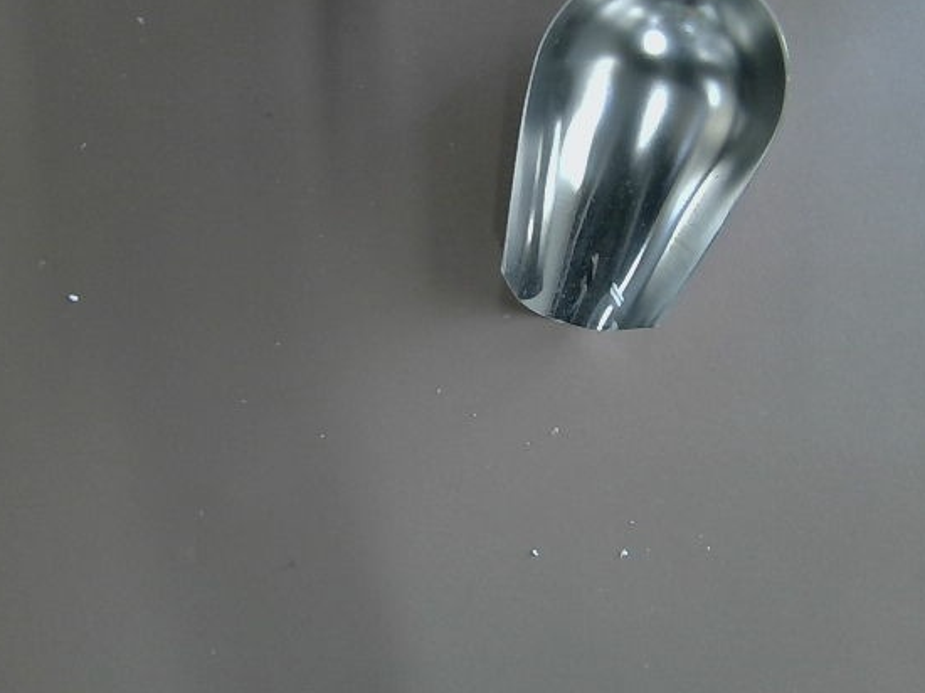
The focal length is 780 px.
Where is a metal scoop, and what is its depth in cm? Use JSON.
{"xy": [639, 140], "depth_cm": 31.4}
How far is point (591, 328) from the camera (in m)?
0.33
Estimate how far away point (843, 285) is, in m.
0.34
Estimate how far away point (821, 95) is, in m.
0.34
